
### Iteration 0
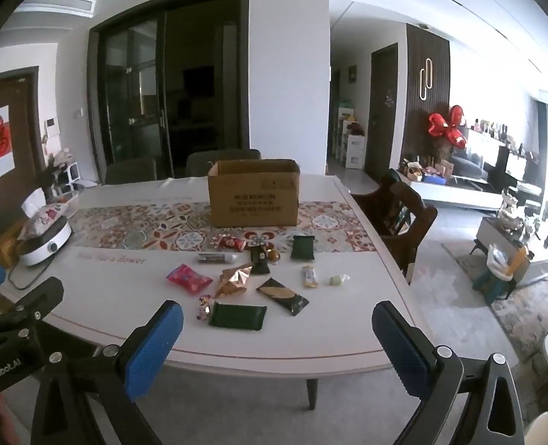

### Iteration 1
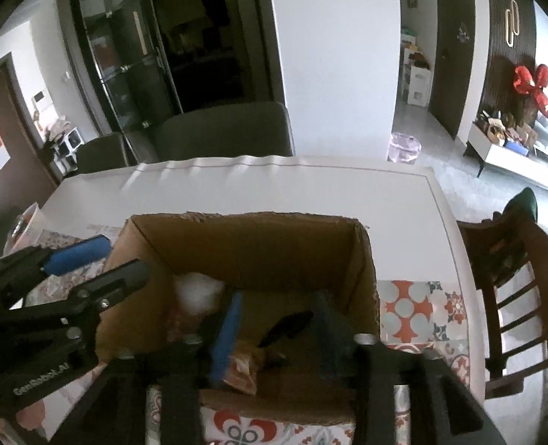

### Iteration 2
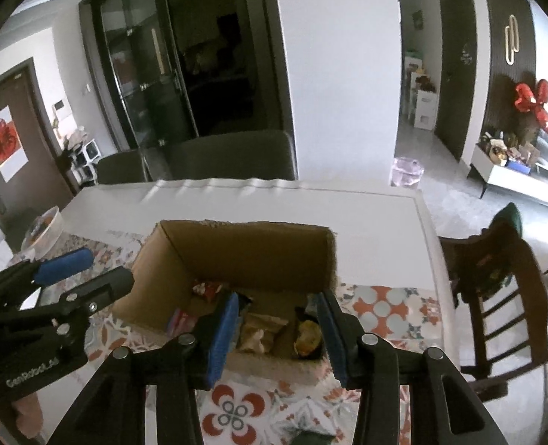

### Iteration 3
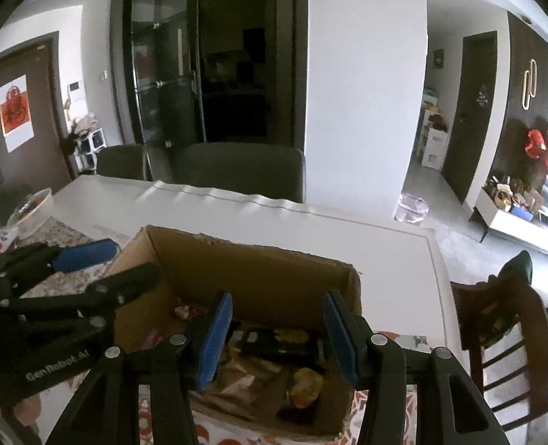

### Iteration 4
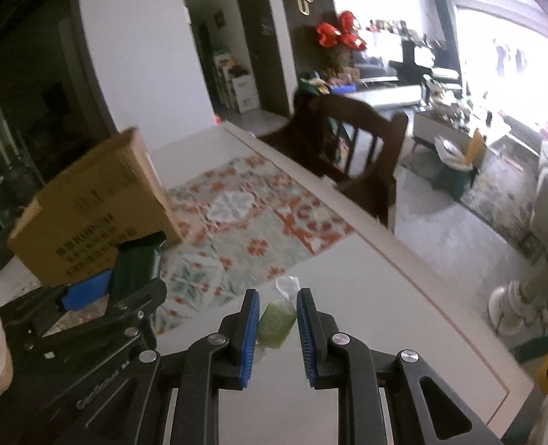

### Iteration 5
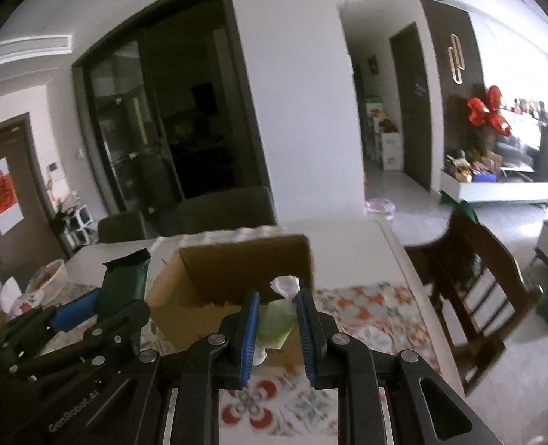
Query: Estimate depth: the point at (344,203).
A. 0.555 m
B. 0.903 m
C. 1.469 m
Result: C.
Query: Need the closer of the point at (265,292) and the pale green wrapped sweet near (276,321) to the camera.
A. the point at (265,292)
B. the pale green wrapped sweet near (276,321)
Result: B.
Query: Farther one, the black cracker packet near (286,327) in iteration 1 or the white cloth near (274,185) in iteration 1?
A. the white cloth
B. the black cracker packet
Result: A.
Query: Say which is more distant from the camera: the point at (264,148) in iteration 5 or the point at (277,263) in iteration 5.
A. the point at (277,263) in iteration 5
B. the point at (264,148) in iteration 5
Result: B.
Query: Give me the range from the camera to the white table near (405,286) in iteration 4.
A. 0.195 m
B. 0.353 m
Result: A.
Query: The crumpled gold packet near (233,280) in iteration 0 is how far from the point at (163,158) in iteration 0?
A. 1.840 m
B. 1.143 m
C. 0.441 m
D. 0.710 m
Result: A.
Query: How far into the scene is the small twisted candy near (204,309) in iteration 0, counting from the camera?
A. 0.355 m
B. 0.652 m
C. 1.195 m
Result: A.
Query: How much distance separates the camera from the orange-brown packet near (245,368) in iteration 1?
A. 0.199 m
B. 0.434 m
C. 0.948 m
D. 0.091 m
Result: A.
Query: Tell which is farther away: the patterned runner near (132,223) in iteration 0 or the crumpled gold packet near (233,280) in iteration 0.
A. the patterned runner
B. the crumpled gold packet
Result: A.
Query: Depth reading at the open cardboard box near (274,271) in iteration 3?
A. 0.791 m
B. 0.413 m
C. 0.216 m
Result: C.
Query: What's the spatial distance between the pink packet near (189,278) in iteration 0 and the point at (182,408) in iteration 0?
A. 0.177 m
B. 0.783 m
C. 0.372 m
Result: B.
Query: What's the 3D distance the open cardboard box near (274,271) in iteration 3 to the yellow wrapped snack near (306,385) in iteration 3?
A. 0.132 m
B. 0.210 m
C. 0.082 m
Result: A.
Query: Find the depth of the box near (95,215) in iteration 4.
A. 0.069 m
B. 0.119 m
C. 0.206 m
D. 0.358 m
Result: C.
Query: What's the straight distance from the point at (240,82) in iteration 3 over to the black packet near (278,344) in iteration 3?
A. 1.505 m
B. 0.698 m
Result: A.
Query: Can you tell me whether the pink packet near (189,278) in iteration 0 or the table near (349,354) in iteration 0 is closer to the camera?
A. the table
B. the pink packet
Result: A.
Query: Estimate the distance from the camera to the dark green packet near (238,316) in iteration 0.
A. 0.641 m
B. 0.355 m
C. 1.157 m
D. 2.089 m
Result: B.
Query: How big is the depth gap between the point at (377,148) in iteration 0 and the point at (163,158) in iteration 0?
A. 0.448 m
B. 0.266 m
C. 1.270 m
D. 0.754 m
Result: C.
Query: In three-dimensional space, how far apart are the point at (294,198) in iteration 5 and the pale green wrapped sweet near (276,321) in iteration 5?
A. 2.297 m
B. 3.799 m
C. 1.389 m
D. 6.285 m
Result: C.
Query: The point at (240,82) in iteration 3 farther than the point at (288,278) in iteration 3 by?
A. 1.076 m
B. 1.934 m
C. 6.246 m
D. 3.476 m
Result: A.
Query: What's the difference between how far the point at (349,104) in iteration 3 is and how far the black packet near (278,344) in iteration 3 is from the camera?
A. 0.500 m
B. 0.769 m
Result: B.
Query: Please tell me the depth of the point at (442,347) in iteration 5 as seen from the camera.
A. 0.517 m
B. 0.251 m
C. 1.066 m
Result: B.
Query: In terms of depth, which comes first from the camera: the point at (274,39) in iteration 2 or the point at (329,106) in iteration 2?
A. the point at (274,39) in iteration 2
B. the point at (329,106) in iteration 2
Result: A.
